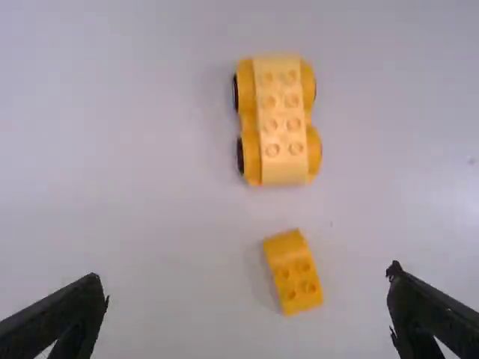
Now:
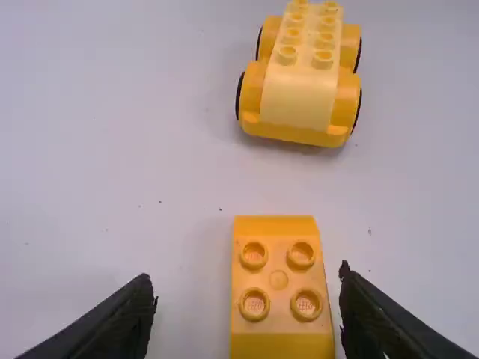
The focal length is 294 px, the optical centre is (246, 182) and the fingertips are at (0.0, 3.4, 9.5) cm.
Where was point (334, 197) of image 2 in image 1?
[308, 209]
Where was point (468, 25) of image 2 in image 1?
out of view
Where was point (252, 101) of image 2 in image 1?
[254, 170]
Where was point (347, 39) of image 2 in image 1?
[306, 87]
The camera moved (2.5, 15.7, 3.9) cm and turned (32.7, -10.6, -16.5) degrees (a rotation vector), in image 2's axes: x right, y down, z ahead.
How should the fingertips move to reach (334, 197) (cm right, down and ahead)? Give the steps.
Same point in image 1: (308, 209)
Lens distortion: small
Without the rotation = (308, 209) rotated by (-32.7, 10.6, 16.5) degrees = (352, 455)
Disparity in y = 455 - 197 = 258 px
Pixels from centre = 455 - 182 = 273 px
Depth = (focal length * move down - pixels from centre * move ahead) / disparity = (294 * 15.7 - 273 * 3.9) / 258 = (4615.8 - 1064.7) / 258 = 3551.1 / 258 = 13.8 cm
Right of the camera = (x - centre x) * depth / focal length = (334 - 246) * 13.8 / 294 = 4.1 cm
Down from the camera = (y - centre y) * depth / focal length = (197 - 182) * 13.8 / 294 = 0.7 cm
From the fingertips = (right, down, depth) - fingertips = (4.1, 0.7, 13.8) - (0.0, 3.4, 9.5) = (4.1, -2.7, 4.3) cm
Between the fingers? no
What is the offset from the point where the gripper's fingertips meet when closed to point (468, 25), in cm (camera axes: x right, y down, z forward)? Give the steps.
Same point in image 1: out of view, so can't triangulate
Depth: about 22.5 cm
Right of the camera: about 17.2 cm
Down from the camera: about -12.1 cm
From the fingertips = (right, down, depth) - fingertips = (17.2, -12.1, 22.5) - (0.0, 3.4, 9.5) = (17.2, -15.5, 13.0) cm
Between the fingers? no
